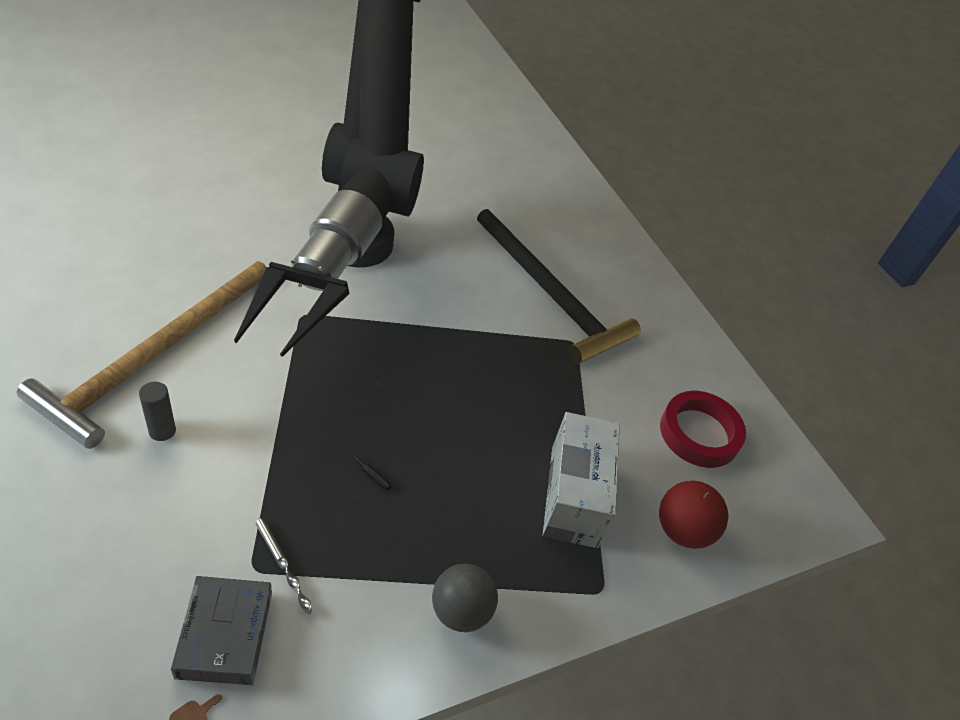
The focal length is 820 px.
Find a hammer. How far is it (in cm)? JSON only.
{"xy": [562, 296], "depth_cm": 115.4}
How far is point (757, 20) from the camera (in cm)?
404.3
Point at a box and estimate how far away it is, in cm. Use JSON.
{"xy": [222, 631], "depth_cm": 77.1}
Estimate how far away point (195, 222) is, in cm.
117.5
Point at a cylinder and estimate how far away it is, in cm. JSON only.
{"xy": [157, 411], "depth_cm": 88.7}
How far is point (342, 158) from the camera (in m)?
1.047
